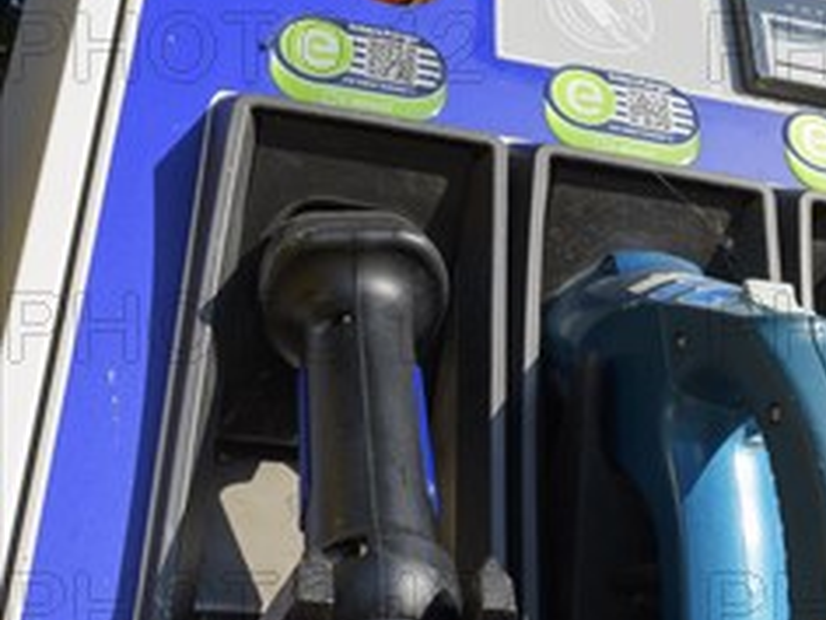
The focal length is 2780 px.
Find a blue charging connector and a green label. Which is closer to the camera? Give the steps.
Blue charging connector: at (750, 534), depth ≈ 116.2 cm
Green label: at (358, 68), depth ≈ 135.1 cm
Depths: 116.2 < 135.1
Closer to the camera: blue charging connector
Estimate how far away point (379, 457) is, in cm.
111.5
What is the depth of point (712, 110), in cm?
144.1
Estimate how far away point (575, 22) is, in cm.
143.9
